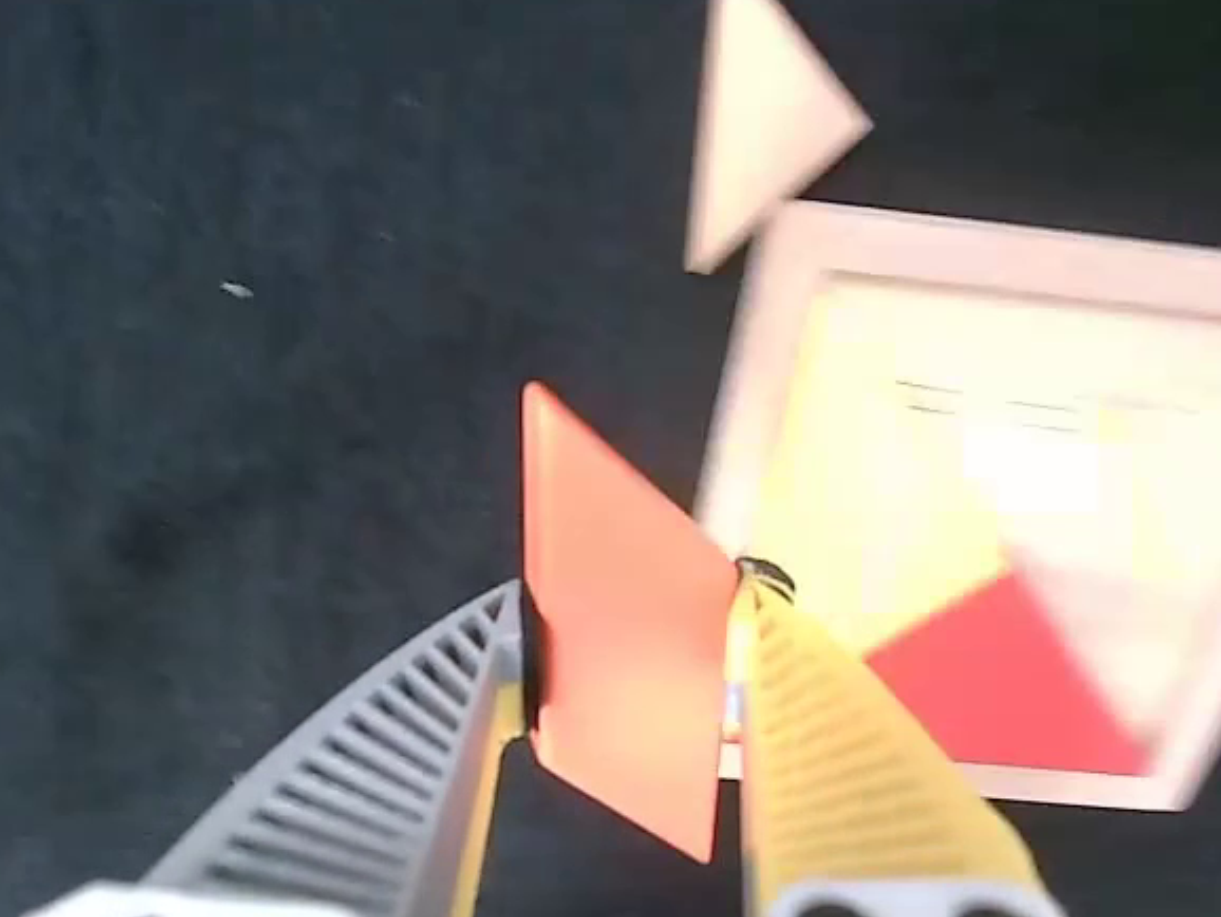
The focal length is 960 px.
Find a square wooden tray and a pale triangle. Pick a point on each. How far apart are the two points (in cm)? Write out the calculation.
Square wooden tray: at (795, 244), depth ≈ 16.2 cm
Pale triangle: at (763, 108), depth ≈ 15.4 cm
Gap across the image ≈ 2.1 cm
Depth gap = 16.2 - 15.4 = 0.8 cm
Distance = sqrt(gap across the image^2 + depth gap^2) = sqrt(2.1^2 + 0.8^2) = 2.2 cm
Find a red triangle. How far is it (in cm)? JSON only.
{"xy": [996, 679], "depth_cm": 19.6}
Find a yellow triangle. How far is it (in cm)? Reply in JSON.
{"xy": [905, 565], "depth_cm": 18.6}
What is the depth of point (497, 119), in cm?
15.2
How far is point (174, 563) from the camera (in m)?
0.187
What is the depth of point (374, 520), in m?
0.183
